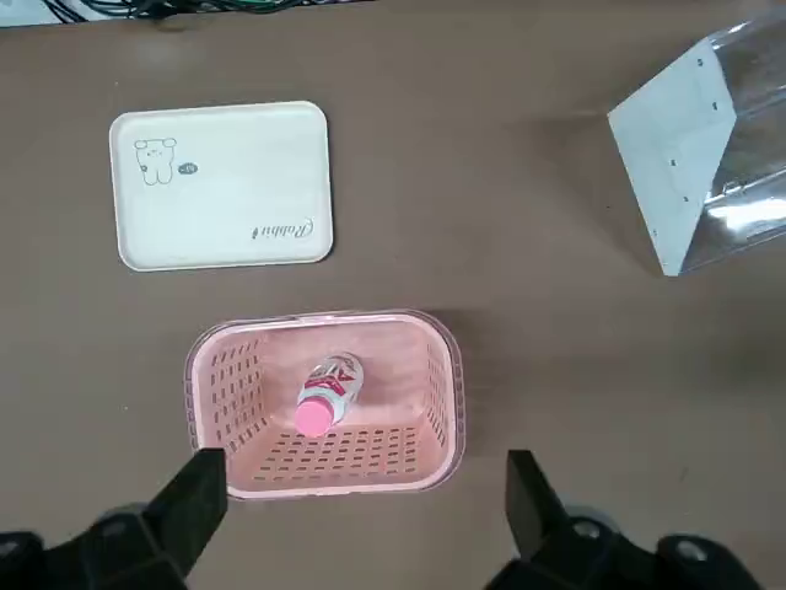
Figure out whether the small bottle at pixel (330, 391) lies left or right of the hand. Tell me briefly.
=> Left, judging by the image.
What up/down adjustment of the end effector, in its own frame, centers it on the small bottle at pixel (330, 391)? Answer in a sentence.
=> The gripper should go 0.089 m down.
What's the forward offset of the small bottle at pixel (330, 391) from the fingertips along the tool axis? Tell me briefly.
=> 0.342 m ahead.
